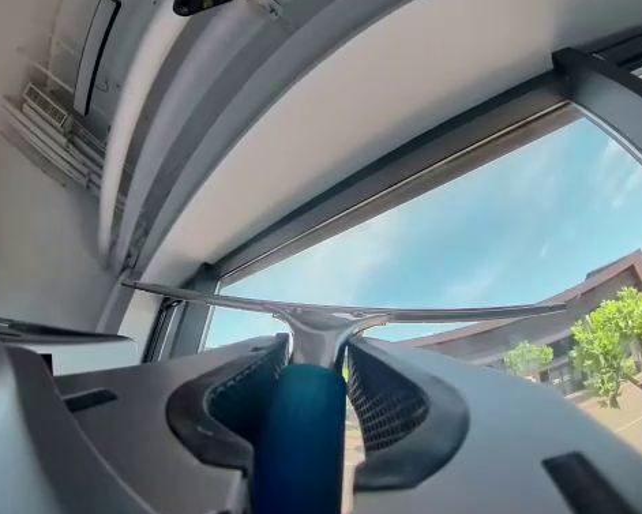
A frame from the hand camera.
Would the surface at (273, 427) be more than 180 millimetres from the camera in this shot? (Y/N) N
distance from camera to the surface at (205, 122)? roughly 60.4 centimetres
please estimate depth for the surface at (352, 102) roughly 39.0 centimetres
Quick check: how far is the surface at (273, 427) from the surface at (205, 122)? roughly 87.5 centimetres
